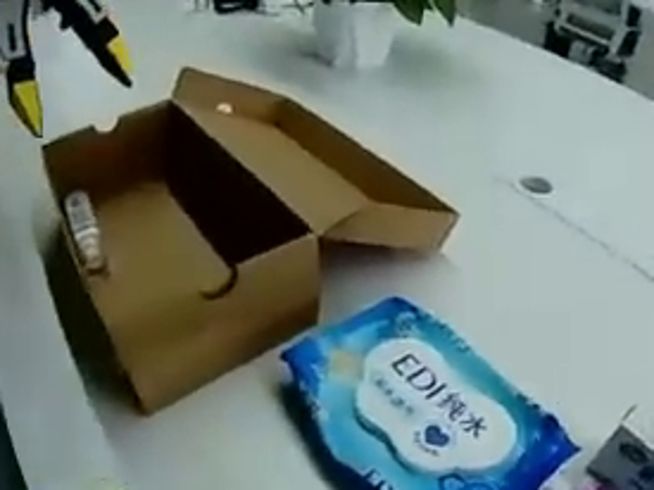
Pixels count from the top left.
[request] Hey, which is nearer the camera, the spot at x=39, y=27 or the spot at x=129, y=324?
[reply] the spot at x=129, y=324
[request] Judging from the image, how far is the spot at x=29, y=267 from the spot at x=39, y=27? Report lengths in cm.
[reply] roughly 126.9 cm
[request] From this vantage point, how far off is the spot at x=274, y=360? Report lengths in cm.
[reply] roughly 37.0 cm
